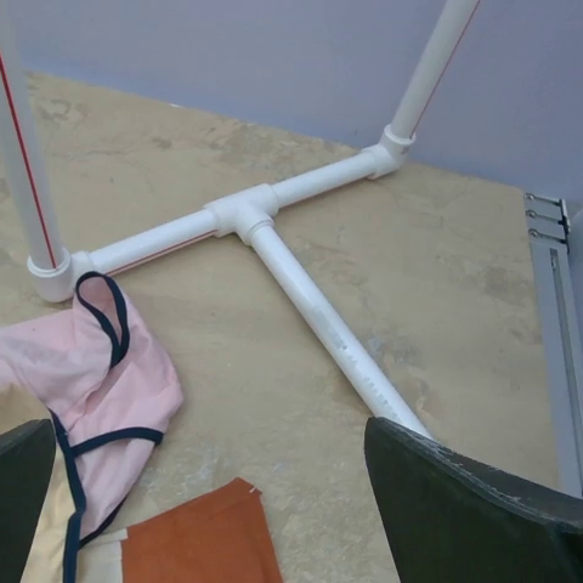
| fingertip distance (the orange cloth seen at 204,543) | 23cm. |
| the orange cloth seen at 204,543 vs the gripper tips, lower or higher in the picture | Lower. |
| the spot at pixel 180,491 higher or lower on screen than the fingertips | Lower. |
